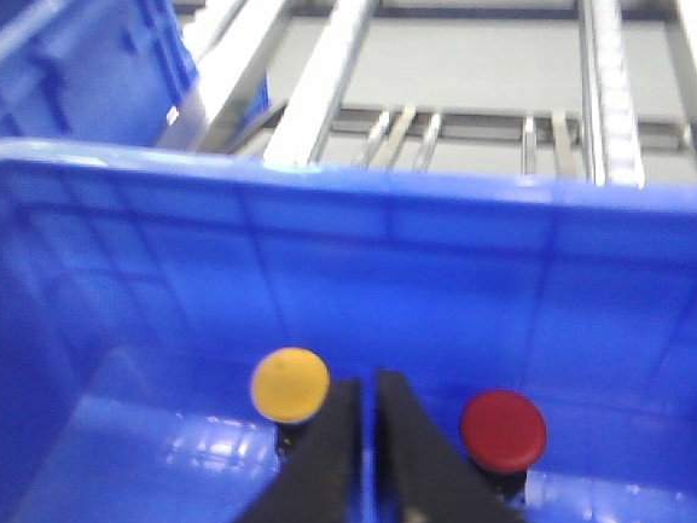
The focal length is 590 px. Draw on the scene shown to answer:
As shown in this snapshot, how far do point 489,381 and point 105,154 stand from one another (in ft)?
0.78

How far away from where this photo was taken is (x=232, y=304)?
0.34m

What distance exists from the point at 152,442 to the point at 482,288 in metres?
0.22

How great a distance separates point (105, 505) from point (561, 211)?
0.29m

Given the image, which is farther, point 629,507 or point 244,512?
point 629,507

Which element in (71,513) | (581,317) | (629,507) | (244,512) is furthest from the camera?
(71,513)

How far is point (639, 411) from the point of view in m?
0.33

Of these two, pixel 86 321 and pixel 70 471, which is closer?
pixel 70 471

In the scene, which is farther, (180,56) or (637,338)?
(180,56)

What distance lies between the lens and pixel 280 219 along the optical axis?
27.7 cm

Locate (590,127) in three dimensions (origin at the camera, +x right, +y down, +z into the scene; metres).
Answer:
(0.230, -0.128, 0.566)

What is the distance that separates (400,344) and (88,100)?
306 millimetres

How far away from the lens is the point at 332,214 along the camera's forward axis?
268mm

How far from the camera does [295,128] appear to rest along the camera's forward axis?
58.2 centimetres

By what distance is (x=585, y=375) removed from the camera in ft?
1.05

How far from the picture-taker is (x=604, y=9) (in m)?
0.71

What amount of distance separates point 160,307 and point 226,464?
10.0 centimetres

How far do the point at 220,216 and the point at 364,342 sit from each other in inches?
4.43

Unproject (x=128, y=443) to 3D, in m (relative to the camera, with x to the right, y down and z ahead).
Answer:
(-0.131, 0.109, 0.360)

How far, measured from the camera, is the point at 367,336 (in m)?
0.34

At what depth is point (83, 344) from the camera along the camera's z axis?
1.242 ft

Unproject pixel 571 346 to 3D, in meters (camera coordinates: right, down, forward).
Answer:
(0.114, 0.043, 0.303)

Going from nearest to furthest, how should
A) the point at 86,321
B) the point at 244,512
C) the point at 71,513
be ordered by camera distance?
the point at 244,512 → the point at 71,513 → the point at 86,321
